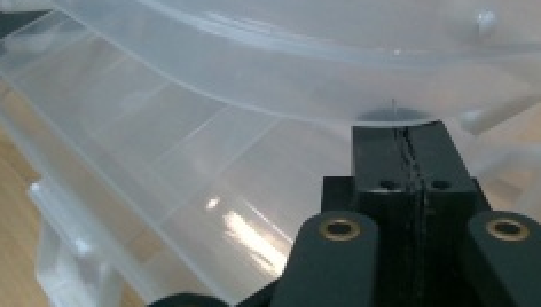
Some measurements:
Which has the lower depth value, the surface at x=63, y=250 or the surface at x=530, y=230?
surface at x=530, y=230
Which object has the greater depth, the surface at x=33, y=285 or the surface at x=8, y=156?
surface at x=8, y=156
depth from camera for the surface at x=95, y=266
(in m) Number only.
0.223
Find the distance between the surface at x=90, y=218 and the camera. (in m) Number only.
0.236
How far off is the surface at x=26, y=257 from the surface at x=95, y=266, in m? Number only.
0.173
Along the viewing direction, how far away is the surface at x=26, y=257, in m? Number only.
0.369
